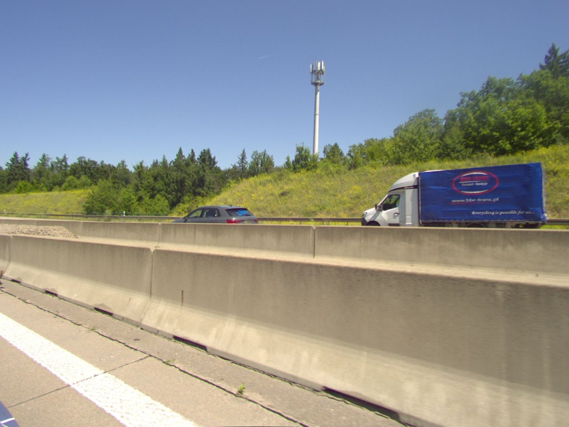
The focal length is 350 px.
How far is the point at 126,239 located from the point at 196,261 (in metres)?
4.26

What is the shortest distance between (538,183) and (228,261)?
11841 millimetres

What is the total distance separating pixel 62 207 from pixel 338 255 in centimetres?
7573

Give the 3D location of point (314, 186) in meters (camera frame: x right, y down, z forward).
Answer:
(3.10, -2.68, 36.85)

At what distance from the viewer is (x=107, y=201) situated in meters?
61.3

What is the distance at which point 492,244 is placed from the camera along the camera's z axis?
5.92 metres

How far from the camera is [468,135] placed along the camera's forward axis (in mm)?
32854

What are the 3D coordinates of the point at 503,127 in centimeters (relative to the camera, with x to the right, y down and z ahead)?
(1787, -684, 3034)

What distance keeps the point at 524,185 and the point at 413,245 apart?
392 inches

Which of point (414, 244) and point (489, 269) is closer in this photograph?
point (489, 269)

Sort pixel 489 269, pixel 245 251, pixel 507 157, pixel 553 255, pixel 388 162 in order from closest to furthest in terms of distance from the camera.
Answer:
1. pixel 553 255
2. pixel 489 269
3. pixel 245 251
4. pixel 507 157
5. pixel 388 162

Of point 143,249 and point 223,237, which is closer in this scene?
point 223,237

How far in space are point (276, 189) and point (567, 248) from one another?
34.7 metres

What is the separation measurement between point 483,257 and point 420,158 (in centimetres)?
2989

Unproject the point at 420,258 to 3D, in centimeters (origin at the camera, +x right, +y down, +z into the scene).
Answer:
(241, 78, 651)

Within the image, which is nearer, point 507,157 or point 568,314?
point 568,314

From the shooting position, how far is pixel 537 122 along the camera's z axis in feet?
94.9

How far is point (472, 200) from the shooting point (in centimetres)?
1493

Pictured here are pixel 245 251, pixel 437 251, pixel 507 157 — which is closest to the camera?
pixel 437 251

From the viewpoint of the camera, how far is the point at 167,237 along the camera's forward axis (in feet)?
36.4

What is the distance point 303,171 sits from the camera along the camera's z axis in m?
42.0

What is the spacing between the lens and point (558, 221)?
43.8ft

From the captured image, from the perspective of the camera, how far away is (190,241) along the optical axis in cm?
1036
